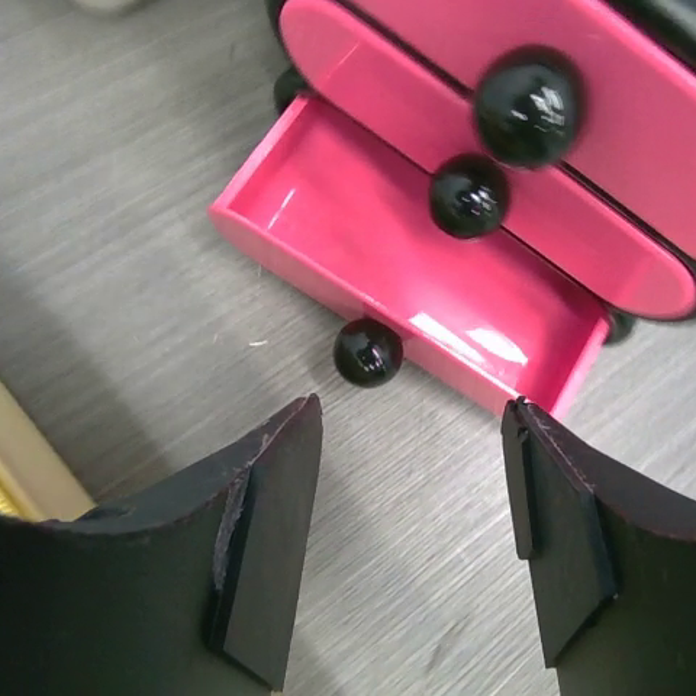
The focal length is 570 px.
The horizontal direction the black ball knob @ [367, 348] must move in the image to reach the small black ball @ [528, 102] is right.
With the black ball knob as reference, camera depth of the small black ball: closer.
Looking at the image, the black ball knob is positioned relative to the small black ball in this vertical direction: down.
